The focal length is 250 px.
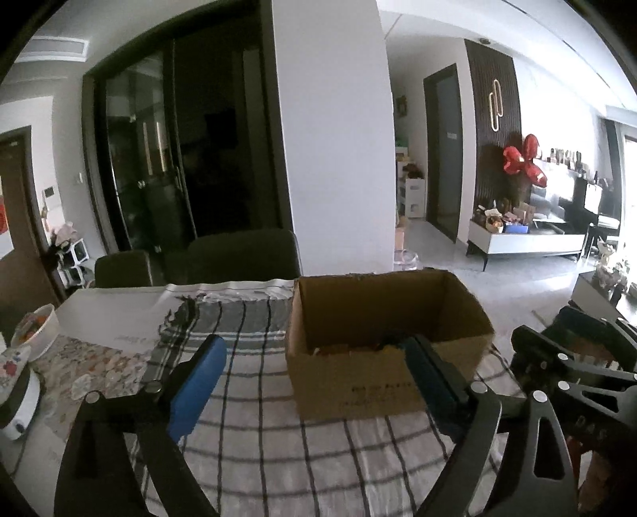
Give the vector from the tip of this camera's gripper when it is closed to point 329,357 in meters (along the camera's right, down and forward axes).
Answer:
(0.013, 0.047, 0.088)

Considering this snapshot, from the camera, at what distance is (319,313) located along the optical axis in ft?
1.22

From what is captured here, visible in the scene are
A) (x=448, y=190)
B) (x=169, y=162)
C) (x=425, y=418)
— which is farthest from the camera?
(x=448, y=190)

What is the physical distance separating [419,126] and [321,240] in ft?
9.44

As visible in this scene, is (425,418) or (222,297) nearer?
(425,418)

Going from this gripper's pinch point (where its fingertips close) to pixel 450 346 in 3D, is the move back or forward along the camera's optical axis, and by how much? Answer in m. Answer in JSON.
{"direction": "forward", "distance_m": 0.079}

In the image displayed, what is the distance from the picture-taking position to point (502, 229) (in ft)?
5.54

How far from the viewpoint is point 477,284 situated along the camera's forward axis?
1768 mm

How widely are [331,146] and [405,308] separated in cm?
106.9

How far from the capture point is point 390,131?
1.12 meters

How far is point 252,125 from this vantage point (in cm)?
123.1

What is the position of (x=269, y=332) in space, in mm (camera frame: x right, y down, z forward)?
(-92, 123, 472)

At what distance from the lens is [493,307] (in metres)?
1.49

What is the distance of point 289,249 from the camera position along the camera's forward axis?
2.250 feet

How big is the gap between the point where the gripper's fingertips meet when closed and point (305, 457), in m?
0.23

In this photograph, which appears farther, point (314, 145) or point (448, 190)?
point (448, 190)

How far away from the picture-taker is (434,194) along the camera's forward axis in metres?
3.01

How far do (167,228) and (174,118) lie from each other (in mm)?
773

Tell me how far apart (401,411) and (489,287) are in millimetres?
1964

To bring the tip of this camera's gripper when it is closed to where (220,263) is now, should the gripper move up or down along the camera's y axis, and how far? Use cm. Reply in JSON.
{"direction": "up", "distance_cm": 5.6}

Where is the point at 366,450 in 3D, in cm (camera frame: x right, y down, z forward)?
(6.5, 22.9, 24.6)

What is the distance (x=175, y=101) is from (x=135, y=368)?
5.107 ft

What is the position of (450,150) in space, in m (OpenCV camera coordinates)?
(1.614, -1.442, 2.353)

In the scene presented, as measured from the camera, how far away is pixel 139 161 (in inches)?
49.04

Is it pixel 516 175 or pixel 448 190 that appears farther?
pixel 448 190

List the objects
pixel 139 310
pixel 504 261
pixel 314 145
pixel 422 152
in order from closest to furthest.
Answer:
pixel 139 310
pixel 314 145
pixel 504 261
pixel 422 152

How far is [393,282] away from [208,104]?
1554 millimetres
